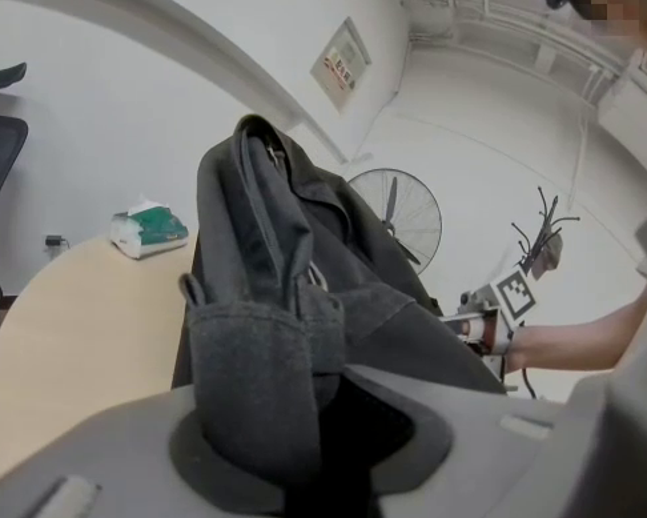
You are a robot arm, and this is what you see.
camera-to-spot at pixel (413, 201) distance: 1.20 m
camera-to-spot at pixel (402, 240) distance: 1.30 m
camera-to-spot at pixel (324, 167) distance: 1.57 m
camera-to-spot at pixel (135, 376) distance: 0.13 m
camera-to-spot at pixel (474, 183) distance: 1.41 m
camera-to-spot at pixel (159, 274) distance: 0.28 m
